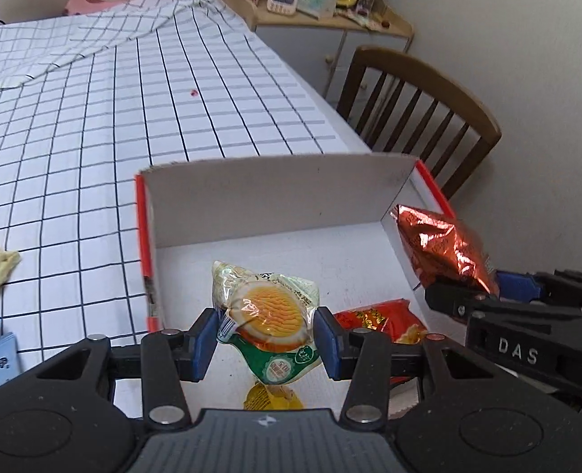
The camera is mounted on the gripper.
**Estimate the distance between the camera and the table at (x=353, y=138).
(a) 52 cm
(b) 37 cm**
a

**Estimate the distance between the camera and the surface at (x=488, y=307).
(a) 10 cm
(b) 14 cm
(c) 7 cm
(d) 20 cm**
b

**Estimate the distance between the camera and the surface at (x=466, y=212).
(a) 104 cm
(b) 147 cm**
a

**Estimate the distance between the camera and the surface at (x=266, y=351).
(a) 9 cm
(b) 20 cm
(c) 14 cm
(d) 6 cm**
c

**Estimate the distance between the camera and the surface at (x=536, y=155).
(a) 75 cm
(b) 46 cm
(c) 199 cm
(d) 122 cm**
a

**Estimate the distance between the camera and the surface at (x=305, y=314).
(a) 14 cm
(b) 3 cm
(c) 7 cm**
a

